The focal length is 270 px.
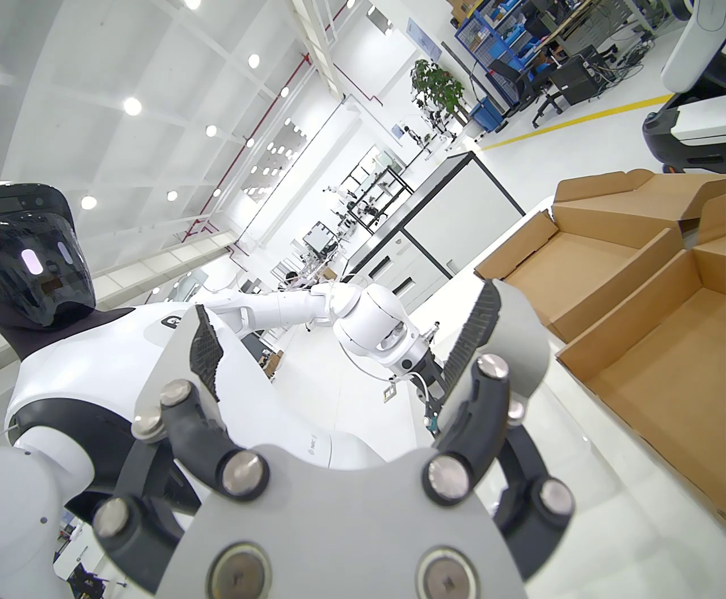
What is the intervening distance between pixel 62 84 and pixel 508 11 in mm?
5451

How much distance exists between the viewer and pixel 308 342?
4718mm

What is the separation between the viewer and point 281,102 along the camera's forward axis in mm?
5307

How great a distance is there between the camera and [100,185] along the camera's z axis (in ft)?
11.983

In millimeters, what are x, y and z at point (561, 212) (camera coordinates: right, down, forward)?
(487, -180, 588)

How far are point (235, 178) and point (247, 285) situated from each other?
2261mm

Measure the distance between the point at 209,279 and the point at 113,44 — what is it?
163.89 inches

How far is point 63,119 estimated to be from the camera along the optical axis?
276.2 centimetres

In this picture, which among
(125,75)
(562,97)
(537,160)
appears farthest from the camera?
(562,97)

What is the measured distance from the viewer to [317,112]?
5.455 m

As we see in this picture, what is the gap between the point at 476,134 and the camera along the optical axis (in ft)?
14.318

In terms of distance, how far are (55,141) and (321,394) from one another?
4153 mm

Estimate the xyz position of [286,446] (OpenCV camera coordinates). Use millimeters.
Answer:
(-99, 247, 435)

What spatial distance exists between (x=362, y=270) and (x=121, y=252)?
5.495 m

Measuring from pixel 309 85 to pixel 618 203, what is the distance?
6.407 meters

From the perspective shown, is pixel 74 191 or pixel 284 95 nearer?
pixel 74 191

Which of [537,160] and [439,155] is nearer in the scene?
[537,160]

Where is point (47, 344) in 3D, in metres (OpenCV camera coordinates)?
(-0.423, 0.073, 0.365)

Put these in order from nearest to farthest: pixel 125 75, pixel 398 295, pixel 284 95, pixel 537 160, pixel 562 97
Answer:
1. pixel 398 295
2. pixel 537 160
3. pixel 125 75
4. pixel 562 97
5. pixel 284 95

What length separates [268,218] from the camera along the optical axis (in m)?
5.811

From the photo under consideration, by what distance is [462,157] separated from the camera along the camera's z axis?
96.4cm

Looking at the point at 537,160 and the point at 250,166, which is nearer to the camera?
the point at 537,160

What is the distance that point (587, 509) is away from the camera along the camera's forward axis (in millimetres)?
266
